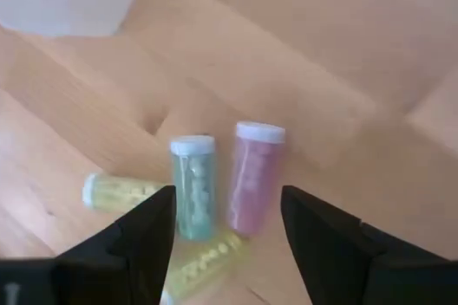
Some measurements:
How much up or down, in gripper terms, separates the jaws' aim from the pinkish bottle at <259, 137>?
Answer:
Up 0.008 m
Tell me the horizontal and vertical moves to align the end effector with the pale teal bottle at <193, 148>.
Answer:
Left 0.019 m / up 0.000 m
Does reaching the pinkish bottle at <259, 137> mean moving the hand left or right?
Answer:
Right
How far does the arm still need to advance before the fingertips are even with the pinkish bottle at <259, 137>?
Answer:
About 0.050 m
